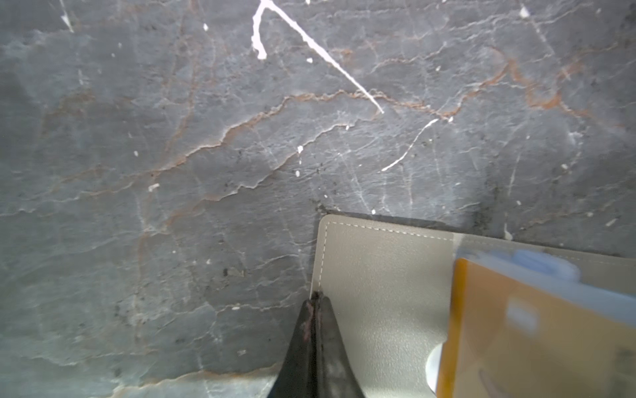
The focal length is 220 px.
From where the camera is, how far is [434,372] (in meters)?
0.100

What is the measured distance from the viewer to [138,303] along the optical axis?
9.3 cm

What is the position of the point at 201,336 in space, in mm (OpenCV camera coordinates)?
(-50, 59, 96)

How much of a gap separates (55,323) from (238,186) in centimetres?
9.2

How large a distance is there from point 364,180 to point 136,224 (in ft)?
0.319

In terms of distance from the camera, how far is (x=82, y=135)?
8.9cm

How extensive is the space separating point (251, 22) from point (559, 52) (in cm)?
13.8

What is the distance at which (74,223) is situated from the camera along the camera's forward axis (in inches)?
3.56

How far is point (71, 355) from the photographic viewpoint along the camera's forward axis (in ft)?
0.304

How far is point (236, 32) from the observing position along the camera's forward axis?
9.1 centimetres

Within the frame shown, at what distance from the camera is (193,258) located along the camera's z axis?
0.094 m

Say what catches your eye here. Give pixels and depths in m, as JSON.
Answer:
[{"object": "card holder", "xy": [385, 276], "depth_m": 0.097}]

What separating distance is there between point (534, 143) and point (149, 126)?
16.9 cm

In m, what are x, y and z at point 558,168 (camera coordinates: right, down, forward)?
(0.113, -0.009, 0.104)

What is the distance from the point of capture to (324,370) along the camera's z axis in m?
0.062
